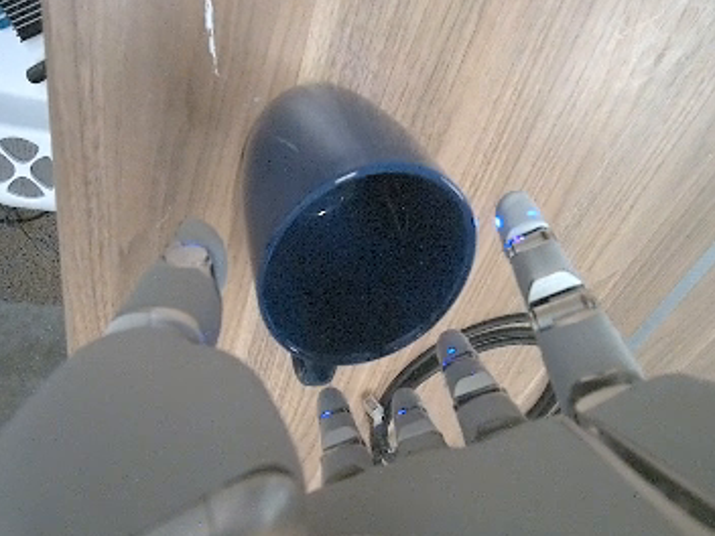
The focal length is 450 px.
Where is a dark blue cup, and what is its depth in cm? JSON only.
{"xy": [362, 224], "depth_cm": 23.7}
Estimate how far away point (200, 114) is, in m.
0.21
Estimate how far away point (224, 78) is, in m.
0.21
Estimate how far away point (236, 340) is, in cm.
31.0
